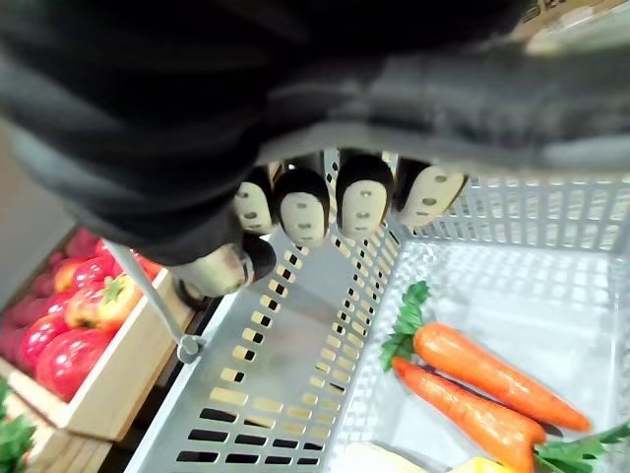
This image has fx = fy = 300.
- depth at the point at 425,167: 3 in
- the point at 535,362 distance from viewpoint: 10 in
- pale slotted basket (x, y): 286,345
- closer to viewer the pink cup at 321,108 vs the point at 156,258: Not in this picture
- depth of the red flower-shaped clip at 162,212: Not in view
